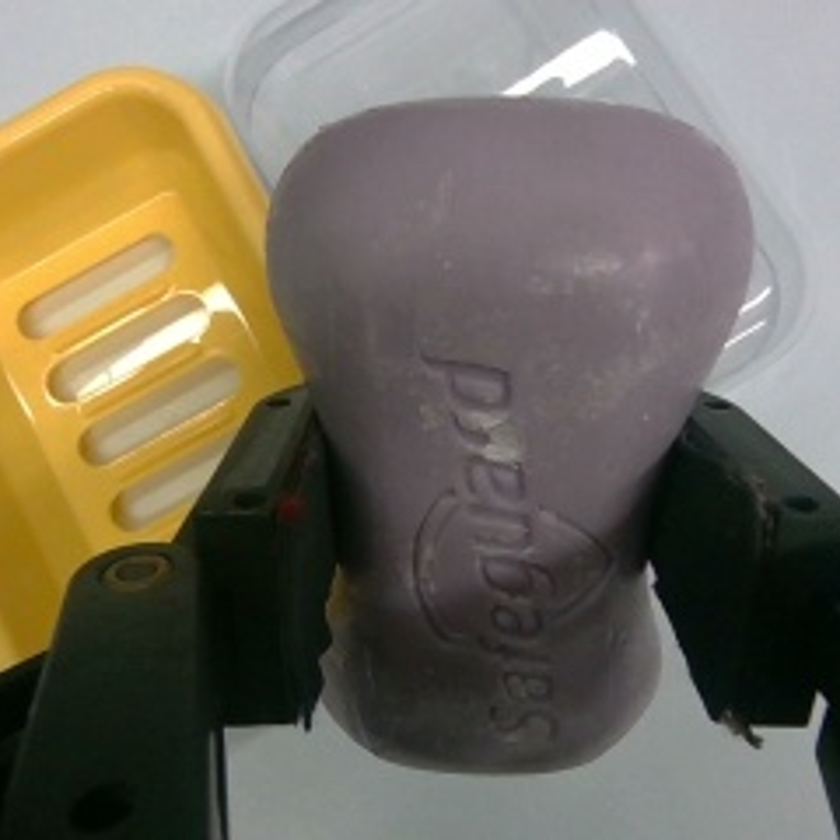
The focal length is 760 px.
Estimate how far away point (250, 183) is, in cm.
15.8
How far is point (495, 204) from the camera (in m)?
0.073
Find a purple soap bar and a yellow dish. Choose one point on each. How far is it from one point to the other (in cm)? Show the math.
Purple soap bar: pixel (509, 243), depth: about 7.2 cm
Yellow dish: pixel (57, 323), depth: about 18.3 cm
Offset in the image plane: about 9.6 cm
Depth offset = 18.3 - 7.2 = 11.1 cm
Straight-line distance = sqrt(offset in the image plane^2 + depth offset^2) = sqrt(9.6^2 + 11.1^2) = 14.7 cm
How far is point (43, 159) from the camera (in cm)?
16.4
